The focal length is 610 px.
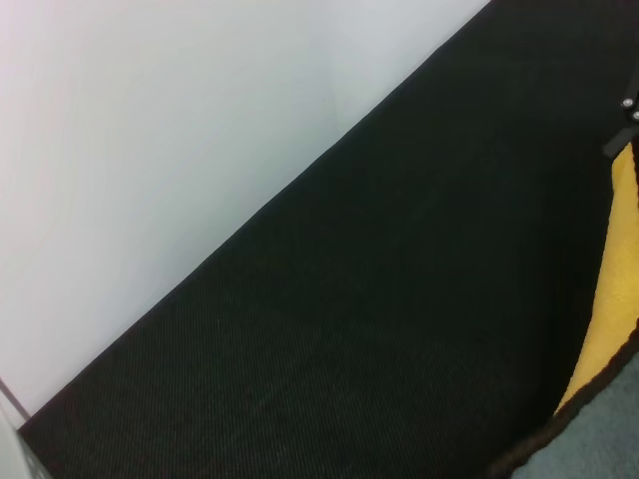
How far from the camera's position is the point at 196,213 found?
50.1cm

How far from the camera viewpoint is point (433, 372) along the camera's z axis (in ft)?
1.185

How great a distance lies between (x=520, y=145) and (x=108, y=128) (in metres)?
0.322

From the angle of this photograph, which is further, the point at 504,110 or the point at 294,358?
the point at 504,110

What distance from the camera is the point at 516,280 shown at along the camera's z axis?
15.78 inches

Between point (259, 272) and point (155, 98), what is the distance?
0.144 m

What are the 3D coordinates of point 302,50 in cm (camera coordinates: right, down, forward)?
(-1.0, -16.8, 53.2)

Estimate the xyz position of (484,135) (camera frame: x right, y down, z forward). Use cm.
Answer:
(14.7, -9.2, 52.2)

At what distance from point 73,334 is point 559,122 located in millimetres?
422

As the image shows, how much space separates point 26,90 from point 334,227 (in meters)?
0.226

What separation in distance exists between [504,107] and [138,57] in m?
0.319

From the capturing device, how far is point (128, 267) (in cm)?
46.4

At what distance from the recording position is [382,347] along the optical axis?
37.9 centimetres

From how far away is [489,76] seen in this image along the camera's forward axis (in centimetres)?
58.9

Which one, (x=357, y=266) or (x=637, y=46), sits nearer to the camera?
(x=357, y=266)

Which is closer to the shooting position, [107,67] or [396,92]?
[107,67]

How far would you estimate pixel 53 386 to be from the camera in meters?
0.429

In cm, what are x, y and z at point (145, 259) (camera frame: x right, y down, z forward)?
(-13.0, 1.4, 47.4)

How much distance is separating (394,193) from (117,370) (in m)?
0.244

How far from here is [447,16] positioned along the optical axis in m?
0.699

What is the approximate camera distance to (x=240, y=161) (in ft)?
1.709
